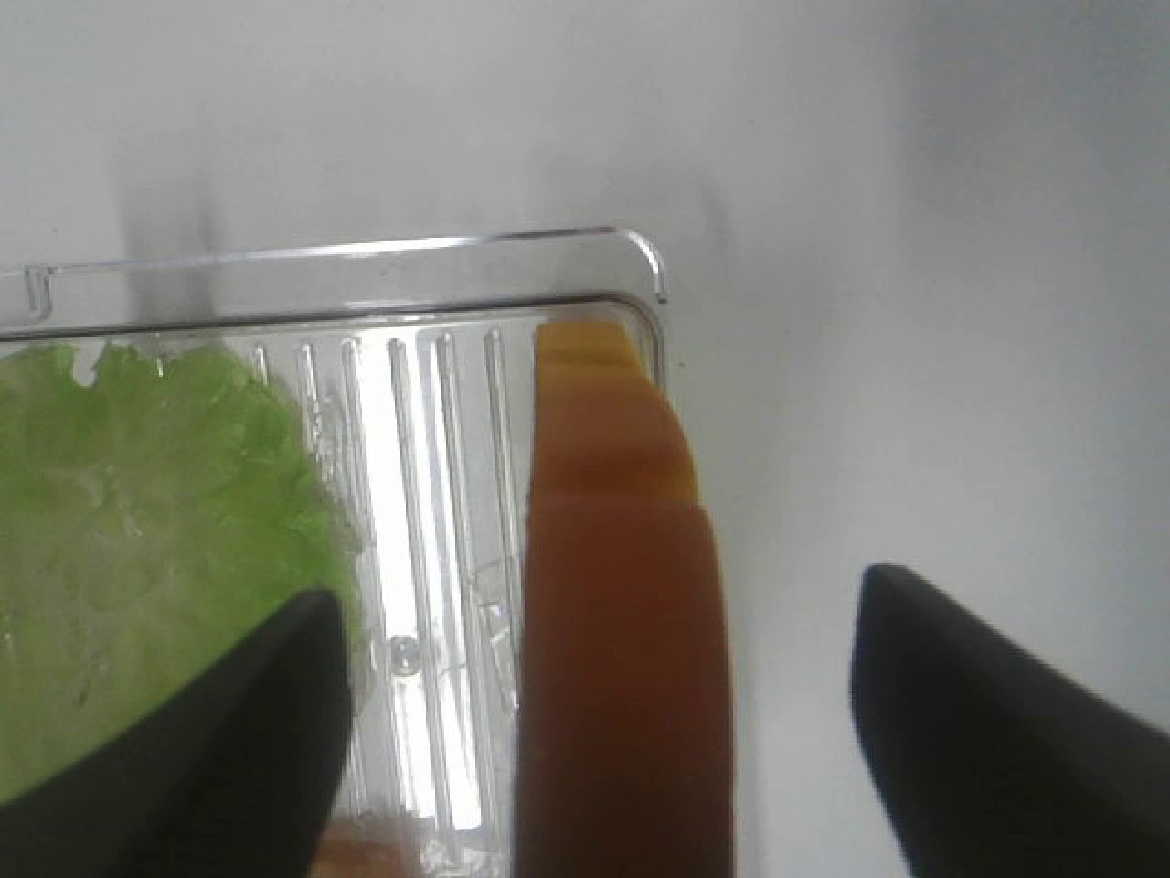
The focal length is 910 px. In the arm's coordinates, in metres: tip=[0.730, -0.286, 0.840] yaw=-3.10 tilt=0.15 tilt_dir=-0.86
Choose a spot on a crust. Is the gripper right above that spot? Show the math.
Crust: pixel (613, 641)
Where the gripper would land: (613, 438)
Error right in the picture: about 0.004 m
Error up in the picture: about 0.019 m, after correcting for the viewing angle (in raw pixels, the point is below the landing spot)
Picture right, in the arm's axes = (cos(yaw), sin(yaw)) = (cos(-3.10), sin(-3.10)) = (-0.999, -0.042)
Picture up, in the arm's axes = (-sin(yaw), cos(yaw)) = (0.042, -0.999)
Move = error right * picture right + error up * picture up = 0.004 * (-0.999, -0.042) + 0.019 * (0.042, -0.999) = (-0.003, -0.019) m
New position = tip + move = (0.730, -0.286) + (-0.003, -0.019) = (0.727, -0.305) m
Distance to move = sqrt((-0.003)^2 + (-0.019)^2) = 0.019 m
Lined up (within 0.02 m)? 0.019 < 0.02, so yes
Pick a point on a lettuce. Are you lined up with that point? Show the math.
Lettuce: pixel (147, 549)
Where the gripper would land: (613, 438)
Error right in the picture: about -0.097 m
Error up in the picture: about -0.019 m
Picture right, in the arm's axes = (cos(yaw), sin(yaw)) = (cos(-3.10), sin(-3.10)) = (-0.999, -0.042)
Picture up, in the arm's axes = (-sin(yaw), cos(yaw)) = (0.042, -0.999)
Move = error right * picture right + error up * picture up = -0.097 * (-0.999, -0.042) + (-0.019) * (0.042, -0.999) = (0.096, 0.023) m
New position = tip + move = (0.730, -0.286) + (0.096, 0.023) = (0.826, -0.263) m
Distance to move = sqrt(0.096^2 + 0.023^2) = 0.099 m
Lined up (within 0.02 m)? 0.099 >= 0.02, so no
